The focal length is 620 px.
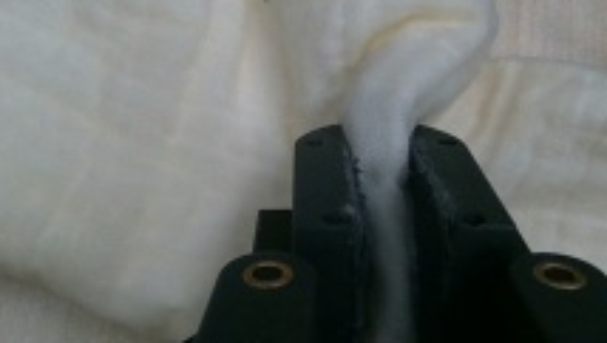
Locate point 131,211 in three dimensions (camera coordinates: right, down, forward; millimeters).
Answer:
(-26, 6, 96)

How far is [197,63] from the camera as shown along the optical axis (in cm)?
11.0

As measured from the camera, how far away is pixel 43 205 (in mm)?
95

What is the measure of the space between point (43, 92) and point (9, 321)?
39 mm

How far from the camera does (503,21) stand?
0.468 feet

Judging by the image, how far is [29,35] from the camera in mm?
109

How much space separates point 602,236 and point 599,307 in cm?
4.6

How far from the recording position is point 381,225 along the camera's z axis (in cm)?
9.6

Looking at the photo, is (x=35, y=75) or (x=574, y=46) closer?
(x=35, y=75)

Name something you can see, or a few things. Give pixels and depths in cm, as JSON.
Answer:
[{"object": "cloth", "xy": [1, 126], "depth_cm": 10.0}]

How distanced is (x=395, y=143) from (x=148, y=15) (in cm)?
5.2

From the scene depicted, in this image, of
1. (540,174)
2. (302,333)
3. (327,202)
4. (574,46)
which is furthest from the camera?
(574,46)

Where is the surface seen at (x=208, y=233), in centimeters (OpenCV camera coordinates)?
(-1.5, 0.9, 9.6)

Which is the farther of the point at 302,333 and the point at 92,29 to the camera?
the point at 92,29

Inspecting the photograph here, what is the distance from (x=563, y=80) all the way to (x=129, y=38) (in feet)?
0.261

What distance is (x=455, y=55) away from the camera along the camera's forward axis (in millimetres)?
113

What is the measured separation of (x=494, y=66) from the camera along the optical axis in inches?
4.51

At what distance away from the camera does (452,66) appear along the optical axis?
111 millimetres
